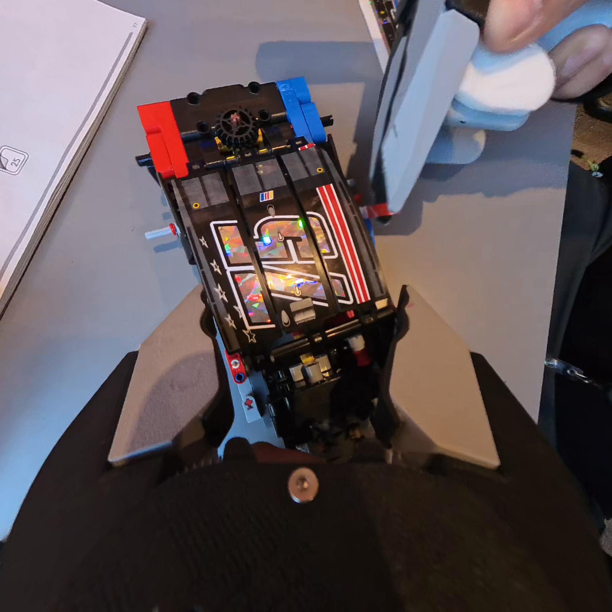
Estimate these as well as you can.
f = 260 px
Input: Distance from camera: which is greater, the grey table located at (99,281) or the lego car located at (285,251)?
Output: The grey table.
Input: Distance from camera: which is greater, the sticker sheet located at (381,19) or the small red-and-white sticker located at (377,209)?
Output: The sticker sheet.
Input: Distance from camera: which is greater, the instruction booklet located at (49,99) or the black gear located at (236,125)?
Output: The instruction booklet.
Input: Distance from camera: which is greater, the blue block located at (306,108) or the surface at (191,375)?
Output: The blue block located at (306,108).
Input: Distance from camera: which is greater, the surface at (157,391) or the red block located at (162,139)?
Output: The red block located at (162,139).
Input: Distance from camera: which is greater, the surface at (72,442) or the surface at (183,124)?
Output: The surface at (183,124).
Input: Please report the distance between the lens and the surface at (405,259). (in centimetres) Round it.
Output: 19 cm.
